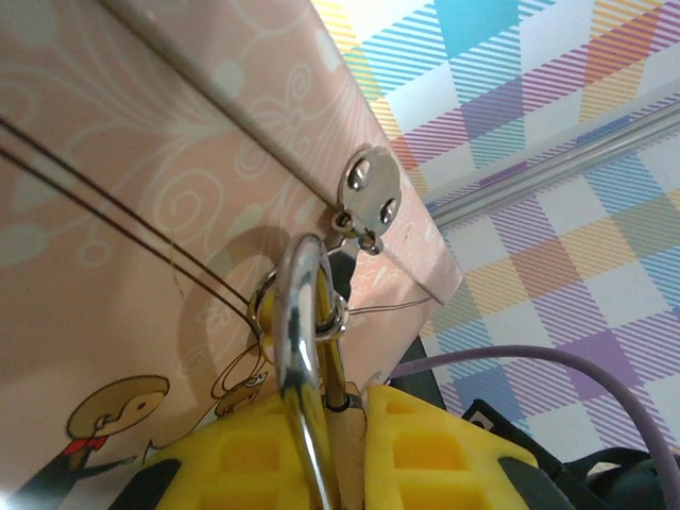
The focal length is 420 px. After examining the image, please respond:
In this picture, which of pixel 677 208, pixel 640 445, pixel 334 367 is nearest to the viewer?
pixel 334 367

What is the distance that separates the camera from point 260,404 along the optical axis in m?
0.08

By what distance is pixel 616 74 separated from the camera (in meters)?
0.60

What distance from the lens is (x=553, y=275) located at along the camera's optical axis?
0.73 m

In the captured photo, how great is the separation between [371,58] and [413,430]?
19.06 inches

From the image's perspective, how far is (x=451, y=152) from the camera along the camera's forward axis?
0.67 m

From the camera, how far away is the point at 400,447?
0.07 metres

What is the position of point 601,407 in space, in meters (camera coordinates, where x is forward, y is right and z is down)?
(0.632, 0.411, 0.231)

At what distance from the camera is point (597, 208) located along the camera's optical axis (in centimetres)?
73.9

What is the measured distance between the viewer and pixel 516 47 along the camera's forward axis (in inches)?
20.40

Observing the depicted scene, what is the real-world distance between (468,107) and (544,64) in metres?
0.11

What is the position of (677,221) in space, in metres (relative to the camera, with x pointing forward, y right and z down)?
(0.682, 0.568, -0.058)

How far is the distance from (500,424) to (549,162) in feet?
2.34

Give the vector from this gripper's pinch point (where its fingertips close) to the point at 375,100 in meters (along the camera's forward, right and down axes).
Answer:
(0.441, 0.053, -0.235)

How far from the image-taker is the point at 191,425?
0.228 ft

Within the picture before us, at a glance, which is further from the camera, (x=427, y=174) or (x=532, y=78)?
(x=427, y=174)

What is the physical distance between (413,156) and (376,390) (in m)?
0.61

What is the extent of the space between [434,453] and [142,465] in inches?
1.84

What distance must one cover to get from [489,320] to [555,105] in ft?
1.21

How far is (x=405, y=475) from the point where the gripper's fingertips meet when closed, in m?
0.04

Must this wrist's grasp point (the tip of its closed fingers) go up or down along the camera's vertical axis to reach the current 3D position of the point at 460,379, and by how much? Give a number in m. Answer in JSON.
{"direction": "down", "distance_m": 0.181}

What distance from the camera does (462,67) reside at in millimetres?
524

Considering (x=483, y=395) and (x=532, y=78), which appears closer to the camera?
(x=532, y=78)

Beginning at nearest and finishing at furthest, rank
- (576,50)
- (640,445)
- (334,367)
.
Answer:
(334,367) < (576,50) < (640,445)

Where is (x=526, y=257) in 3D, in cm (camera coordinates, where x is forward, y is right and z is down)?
(75.9, 35.2, 0.2)

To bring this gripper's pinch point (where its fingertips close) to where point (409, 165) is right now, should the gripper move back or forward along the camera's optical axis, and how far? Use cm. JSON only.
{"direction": "forward", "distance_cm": 57.5}

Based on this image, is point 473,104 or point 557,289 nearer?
point 473,104
